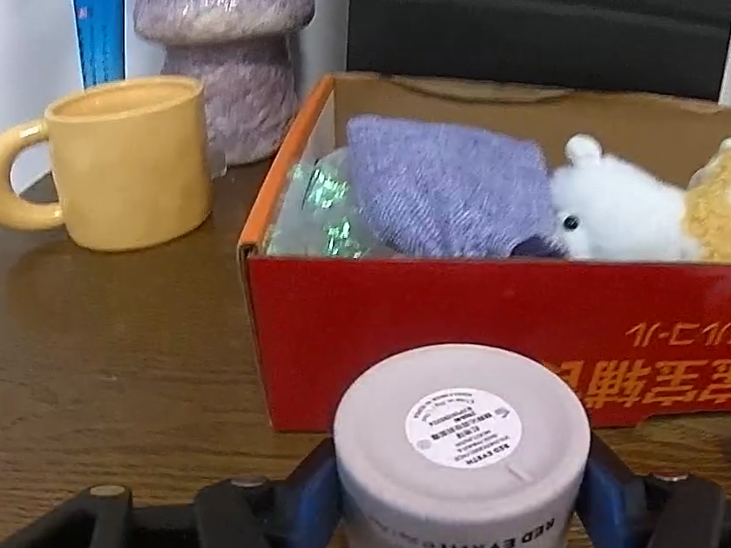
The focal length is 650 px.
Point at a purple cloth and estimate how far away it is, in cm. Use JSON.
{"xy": [435, 189], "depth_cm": 24.7}
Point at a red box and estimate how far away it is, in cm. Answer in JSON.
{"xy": [643, 338], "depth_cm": 20.6}
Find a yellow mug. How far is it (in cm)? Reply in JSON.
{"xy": [130, 173], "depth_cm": 30.7}
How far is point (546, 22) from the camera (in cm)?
38.8
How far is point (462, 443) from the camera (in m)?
0.13
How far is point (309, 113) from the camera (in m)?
0.30
